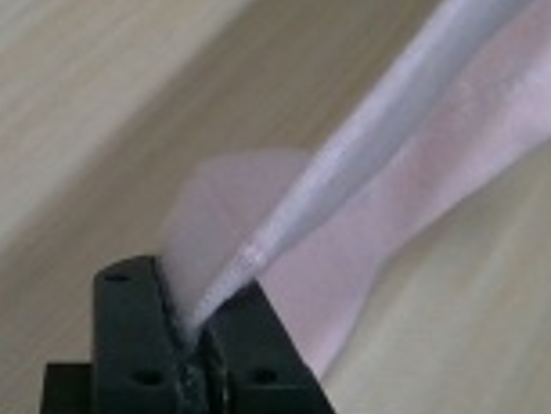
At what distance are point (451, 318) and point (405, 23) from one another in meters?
0.073

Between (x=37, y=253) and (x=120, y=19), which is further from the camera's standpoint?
(x=120, y=19)

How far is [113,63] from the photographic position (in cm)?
15.7

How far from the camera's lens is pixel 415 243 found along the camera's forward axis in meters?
0.179

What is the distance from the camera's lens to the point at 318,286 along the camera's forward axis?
0.487 ft

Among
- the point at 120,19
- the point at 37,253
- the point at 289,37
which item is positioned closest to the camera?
the point at 37,253

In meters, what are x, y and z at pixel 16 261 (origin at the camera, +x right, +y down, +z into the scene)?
(-0.045, 0.009, 0.132)

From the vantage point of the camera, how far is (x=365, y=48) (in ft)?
0.634

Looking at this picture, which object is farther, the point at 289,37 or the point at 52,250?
the point at 289,37

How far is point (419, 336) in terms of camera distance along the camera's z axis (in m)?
0.170

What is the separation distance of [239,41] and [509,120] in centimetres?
5.6

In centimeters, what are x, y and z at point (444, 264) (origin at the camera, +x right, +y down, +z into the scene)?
(3.5, 1.3, 18.1)

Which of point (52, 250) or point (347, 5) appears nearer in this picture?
point (52, 250)

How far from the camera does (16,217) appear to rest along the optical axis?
5.30 inches

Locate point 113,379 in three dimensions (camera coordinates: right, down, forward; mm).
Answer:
(-16, 18, 78)

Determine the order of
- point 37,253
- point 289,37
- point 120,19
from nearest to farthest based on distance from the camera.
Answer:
point 37,253 < point 120,19 < point 289,37

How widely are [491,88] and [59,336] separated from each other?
0.095 metres

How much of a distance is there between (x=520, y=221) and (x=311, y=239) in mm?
69

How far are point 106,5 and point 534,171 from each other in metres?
0.110

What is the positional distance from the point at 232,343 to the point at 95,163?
7.0cm

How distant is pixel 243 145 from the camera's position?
0.165 metres

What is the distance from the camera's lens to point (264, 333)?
0.091 meters

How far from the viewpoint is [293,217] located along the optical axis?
107 millimetres
